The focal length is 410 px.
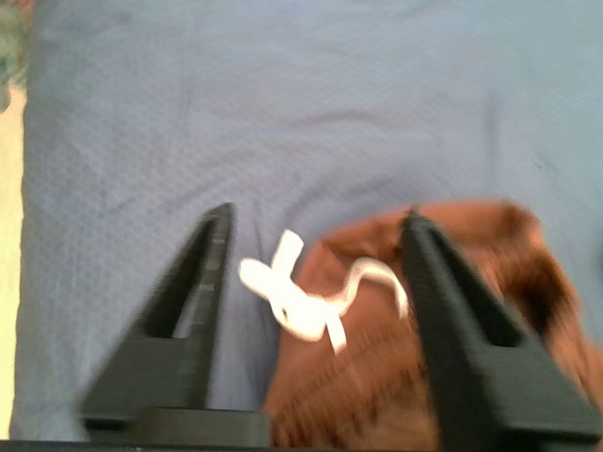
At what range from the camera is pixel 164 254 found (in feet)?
0.883

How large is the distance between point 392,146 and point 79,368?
0.280 m

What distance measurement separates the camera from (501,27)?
0.418 meters

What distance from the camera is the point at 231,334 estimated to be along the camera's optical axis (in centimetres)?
27.3

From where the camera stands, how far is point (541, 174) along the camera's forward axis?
0.387m

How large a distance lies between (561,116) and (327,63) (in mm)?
252

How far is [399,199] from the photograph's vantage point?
12.94 inches

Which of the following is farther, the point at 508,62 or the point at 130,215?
the point at 508,62

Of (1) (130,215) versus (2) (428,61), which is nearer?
(1) (130,215)

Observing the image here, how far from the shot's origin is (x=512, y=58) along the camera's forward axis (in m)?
0.413

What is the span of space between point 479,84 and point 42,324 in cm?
40.9

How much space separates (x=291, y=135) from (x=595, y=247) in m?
0.299

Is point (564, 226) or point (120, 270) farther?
point (564, 226)

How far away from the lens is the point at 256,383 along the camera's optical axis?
27.0 centimetres

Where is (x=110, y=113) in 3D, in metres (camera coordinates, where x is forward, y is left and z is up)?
(0.268, 0.129, 0.076)

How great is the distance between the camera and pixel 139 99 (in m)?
0.275

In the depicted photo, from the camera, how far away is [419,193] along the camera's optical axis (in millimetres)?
336

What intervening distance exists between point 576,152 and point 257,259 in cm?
33.7

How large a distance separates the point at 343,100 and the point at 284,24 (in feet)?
0.255

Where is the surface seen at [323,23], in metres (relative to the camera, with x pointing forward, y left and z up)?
(0.344, -0.018, 0.170)

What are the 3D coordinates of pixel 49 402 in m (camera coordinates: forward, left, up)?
(0.244, 0.158, -0.110)
